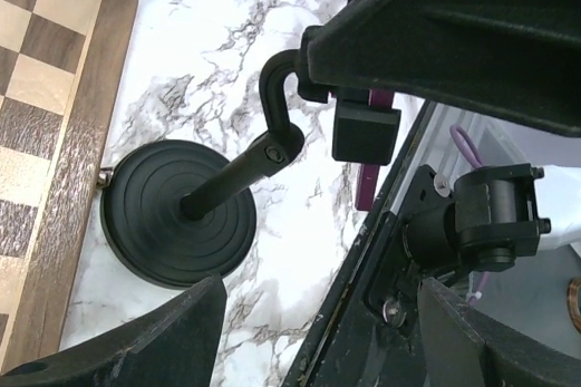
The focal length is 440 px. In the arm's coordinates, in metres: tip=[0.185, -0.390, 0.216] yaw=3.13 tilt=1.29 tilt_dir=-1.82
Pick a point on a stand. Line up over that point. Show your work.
Stand: at (178, 216)
Going straight down, the gripper lands at: (150, 336)
Offset right in the image ≈ 0.004 m
Offset up in the image ≈ 0.083 m
Image right, in the arm's axes = (cos(yaw), sin(yaw)) = (cos(3.13), sin(3.13)) = (-1.000, 0.012)
Image up, in the arm's axes = (-sin(yaw), cos(yaw)) = (-0.012, -1.000)
Move = offset right * image right + offset up * image up = 0.004 * (-1.000, 0.012) + 0.083 * (-0.012, -1.000) = (-0.005, -0.083) m
Target = tip + move = (0.185, -0.390) + (-0.005, -0.083) = (0.180, -0.473) m
Length of the move = sqrt((-0.005)^2 + (-0.083)^2) = 0.083 m
Lined up already (within 0.02 m)? 0.083 >= 0.02, so no
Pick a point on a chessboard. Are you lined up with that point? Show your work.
Chessboard: at (55, 19)
Going straight down, the gripper lands at: (150, 336)
Offset right in the image ≈ -0.095 m
Offset up in the image ≈ 0.190 m
Image right, in the arm's axes = (cos(yaw), sin(yaw)) = (cos(3.13), sin(3.13)) = (-1.000, 0.012)
Image up, in the arm's axes = (-sin(yaw), cos(yaw)) = (-0.012, -1.000)
Move = offset right * image right + offset up * image up = -0.095 * (-1.000, 0.012) + 0.190 * (-0.012, -1.000) = (0.093, -0.191) m
Target = tip + move = (0.185, -0.390) + (0.093, -0.191) = (0.278, -0.581) m
Length of the move = sqrt(0.093^2 + (-0.191)^2) = 0.212 m
Lined up (within 0.02 m)? 0.212 >= 0.02, so no
